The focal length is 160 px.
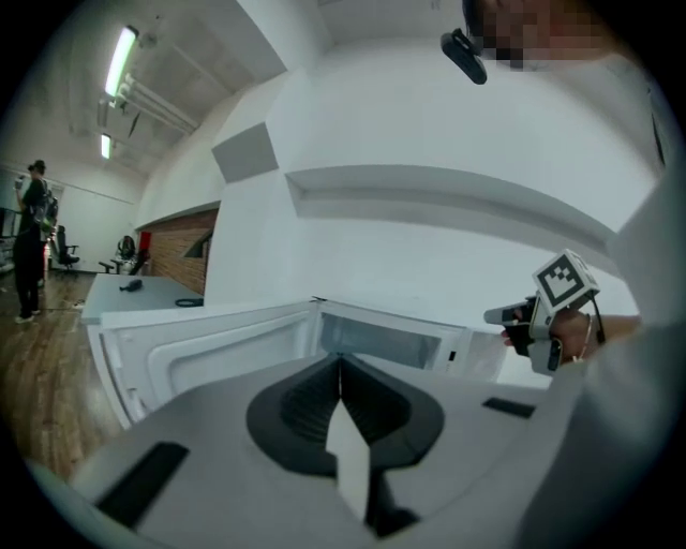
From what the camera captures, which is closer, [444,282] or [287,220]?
[444,282]

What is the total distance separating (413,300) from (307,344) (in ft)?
1.370

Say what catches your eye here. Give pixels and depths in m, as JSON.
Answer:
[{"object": "door", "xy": [205, 350], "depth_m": 0.136}]

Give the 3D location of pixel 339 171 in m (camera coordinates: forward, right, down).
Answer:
(0.566, -0.014, -0.402)

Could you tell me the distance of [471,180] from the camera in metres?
0.432

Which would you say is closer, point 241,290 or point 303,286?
point 241,290

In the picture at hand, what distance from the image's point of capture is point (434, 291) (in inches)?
22.09

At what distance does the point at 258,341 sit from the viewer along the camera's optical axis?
0.234 meters

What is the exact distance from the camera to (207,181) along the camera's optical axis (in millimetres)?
880

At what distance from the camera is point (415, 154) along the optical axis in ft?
1.474

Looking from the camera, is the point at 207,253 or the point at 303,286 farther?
the point at 207,253

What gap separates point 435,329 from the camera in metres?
0.300

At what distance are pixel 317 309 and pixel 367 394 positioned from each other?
1.028 ft

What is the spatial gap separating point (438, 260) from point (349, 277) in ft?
1.175

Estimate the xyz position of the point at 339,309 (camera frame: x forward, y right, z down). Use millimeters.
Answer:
(366, -9, 81)

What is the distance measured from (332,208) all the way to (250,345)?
0.647 m

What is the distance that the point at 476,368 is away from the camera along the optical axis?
0.240 metres

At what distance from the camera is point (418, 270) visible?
1.917 ft
